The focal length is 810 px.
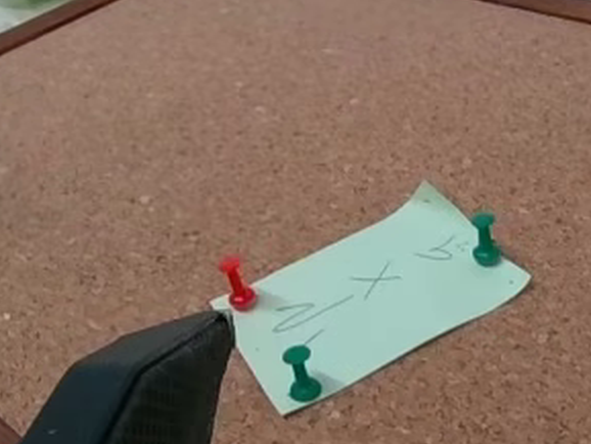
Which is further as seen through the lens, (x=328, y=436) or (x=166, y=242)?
(x=166, y=242)

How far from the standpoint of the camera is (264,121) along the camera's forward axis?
0.308 metres

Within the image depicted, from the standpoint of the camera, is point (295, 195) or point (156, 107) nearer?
point (295, 195)

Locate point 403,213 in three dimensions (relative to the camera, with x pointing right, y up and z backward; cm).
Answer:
(3.4, 0.2, -24.6)

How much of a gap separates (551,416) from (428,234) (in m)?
0.074

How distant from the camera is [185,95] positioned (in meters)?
0.337

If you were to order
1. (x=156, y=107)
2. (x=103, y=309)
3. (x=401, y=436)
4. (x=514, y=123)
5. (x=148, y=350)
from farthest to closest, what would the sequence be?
1. (x=156, y=107)
2. (x=514, y=123)
3. (x=103, y=309)
4. (x=401, y=436)
5. (x=148, y=350)

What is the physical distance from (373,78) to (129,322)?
0.466 feet

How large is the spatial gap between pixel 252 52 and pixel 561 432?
233mm

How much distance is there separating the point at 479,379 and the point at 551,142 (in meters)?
0.105

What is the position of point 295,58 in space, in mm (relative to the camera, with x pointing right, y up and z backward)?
(1, 68, -346)

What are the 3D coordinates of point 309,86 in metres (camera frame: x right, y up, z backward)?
(0.007, 0.053, -0.324)

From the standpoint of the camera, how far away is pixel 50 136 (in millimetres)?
331

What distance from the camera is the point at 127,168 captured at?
301mm

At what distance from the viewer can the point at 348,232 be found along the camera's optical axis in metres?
0.247

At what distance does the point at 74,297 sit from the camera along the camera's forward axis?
24.8 cm

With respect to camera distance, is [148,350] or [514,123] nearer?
[148,350]

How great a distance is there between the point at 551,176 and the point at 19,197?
0.183 meters

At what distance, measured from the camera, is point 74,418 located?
2.90 inches

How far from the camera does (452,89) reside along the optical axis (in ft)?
0.991

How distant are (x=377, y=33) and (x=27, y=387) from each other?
20.7cm

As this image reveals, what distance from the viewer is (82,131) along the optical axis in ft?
1.080

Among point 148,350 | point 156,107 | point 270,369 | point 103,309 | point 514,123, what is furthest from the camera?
point 156,107
